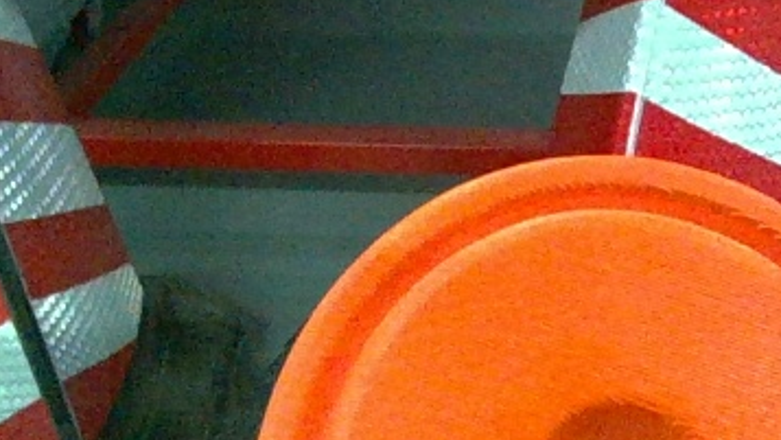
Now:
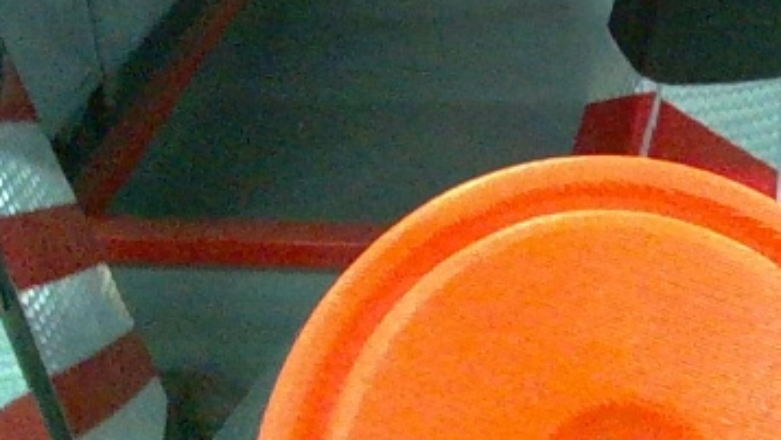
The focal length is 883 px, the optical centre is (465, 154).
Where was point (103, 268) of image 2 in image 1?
[71, 131]
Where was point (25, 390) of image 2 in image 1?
out of view
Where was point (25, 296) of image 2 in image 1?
out of view
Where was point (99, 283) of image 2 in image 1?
[65, 142]
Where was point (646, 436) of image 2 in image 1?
moved
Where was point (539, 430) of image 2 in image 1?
moved
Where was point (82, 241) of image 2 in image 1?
[42, 89]
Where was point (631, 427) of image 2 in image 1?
moved
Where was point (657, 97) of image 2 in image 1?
out of view
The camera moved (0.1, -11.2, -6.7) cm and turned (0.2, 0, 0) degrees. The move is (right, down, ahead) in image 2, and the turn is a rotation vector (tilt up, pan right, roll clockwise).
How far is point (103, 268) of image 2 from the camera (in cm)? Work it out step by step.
Same point in image 1: (71, 131)
Lens distortion: small
Without the rotation = (71, 131) rotated by (-0.2, 0, 0) degrees = (71, 134)
Disparity in y = 134 - 268 = -134 px
Pixels from centre = 134 - 154 = -20 px
Depth = (focal length * move down - pixels from centre * move ahead) / disparity = (883 * (-11.2) - (-20) * (-6.7)) / (-134) = (-9889.6 - 134) / (-134) = -10023.6 / (-134) = 74.8 cm
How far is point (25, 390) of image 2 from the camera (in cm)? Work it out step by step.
Same point in image 1: out of view, so can't triangulate
Depth ~ 61.3 cm
